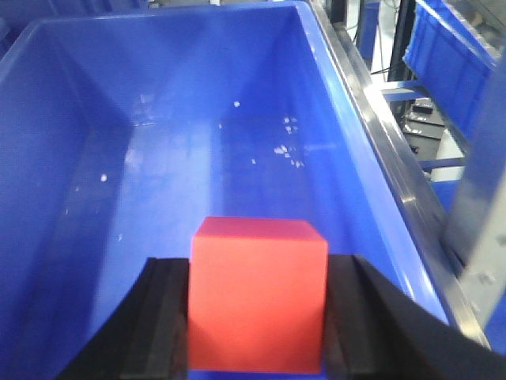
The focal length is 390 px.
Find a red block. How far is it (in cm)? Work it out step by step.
Location: (258, 292)
Edge pixels: (189, 293), (325, 298)
Span in the image = √((325 - 189)² + (298 - 293)²) = 136 px
Actual span ≈ 3.4 cm
Depth = focal length × actual span / span in the image = 390 × 3.4 / 136 = 9.8 cm
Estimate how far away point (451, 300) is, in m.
0.37
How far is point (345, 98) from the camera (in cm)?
35.2
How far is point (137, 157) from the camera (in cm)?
55.5
